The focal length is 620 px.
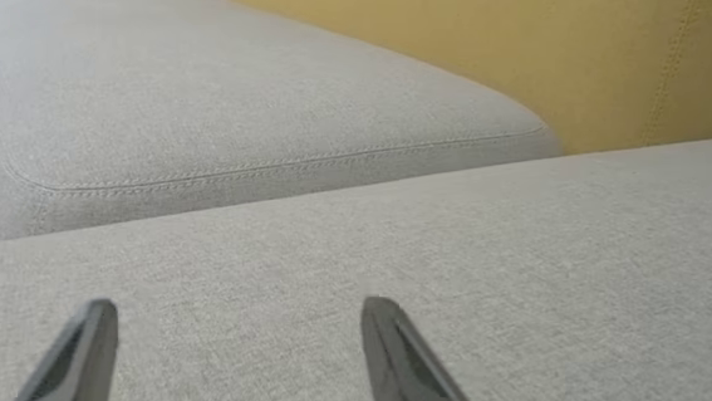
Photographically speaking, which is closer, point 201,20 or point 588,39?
point 588,39

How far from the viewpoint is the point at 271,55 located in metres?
0.699

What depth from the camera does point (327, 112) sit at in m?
0.560

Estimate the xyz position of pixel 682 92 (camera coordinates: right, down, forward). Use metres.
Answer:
(0.309, -0.101, 0.666)

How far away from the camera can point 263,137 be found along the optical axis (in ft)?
1.667

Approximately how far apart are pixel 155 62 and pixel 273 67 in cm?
12.4

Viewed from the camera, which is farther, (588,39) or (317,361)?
(588,39)

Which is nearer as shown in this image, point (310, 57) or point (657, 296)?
point (657, 296)

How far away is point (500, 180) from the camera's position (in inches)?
14.73

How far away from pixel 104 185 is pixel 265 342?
0.285 meters

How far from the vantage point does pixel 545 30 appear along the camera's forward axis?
740 millimetres

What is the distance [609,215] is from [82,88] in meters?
0.456

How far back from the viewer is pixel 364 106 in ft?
1.928

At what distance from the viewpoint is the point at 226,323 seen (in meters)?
0.199

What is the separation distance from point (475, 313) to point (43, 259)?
0.569 feet

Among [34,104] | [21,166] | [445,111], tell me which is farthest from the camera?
[445,111]

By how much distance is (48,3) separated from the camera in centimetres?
104.1

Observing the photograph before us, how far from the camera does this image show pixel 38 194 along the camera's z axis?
0.419 meters

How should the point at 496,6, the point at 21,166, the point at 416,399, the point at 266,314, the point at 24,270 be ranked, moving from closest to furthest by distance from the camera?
1. the point at 416,399
2. the point at 266,314
3. the point at 24,270
4. the point at 21,166
5. the point at 496,6

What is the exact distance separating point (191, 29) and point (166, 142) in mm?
398

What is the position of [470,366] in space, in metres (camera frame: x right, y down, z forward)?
(0.034, 0.050, 0.190)

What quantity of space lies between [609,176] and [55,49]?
606 mm

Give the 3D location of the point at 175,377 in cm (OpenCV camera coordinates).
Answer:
(-5.3, 5.2, 17.1)
